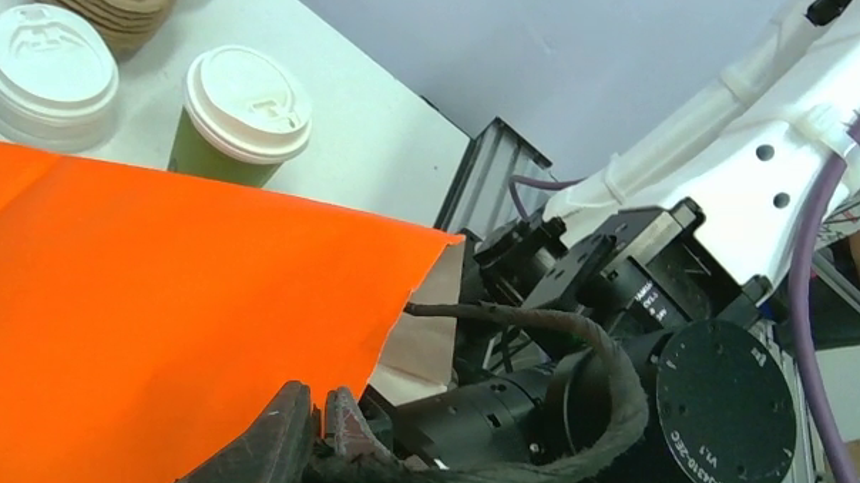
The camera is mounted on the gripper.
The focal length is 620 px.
If this photo were mirrored left to right, would the white lid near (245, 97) end up on the right half?
Yes
Sweeping sideways from the photo's centre, which direction gets you to the white lid before you hit the edge, left or right?
Left
